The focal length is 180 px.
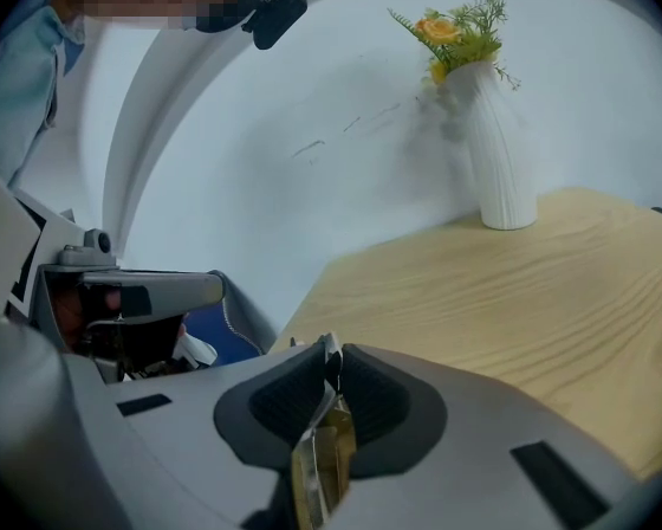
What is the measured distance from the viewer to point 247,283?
620mm

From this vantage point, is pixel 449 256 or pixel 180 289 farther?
pixel 449 256

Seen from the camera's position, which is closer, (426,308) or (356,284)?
(426,308)

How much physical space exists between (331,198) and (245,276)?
42.5 centimetres

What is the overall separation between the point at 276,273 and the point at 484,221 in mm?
543

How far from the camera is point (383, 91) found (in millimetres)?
253

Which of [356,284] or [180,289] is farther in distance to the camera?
[356,284]

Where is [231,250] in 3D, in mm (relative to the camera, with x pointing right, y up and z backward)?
(-347, 48, -573)

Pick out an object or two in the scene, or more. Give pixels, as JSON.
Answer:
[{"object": "clip", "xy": [324, 453]}]

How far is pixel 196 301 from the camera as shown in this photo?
0.12 m

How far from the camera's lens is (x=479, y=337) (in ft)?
0.39

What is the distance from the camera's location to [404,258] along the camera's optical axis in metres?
0.29

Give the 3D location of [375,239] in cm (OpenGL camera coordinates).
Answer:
(10.2, 5.8, -40.1)

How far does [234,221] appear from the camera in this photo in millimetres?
509

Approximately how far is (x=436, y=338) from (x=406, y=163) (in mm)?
320

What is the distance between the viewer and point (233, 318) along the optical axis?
1.909ft

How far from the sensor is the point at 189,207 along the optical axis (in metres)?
0.55

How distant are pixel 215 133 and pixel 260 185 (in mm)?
231
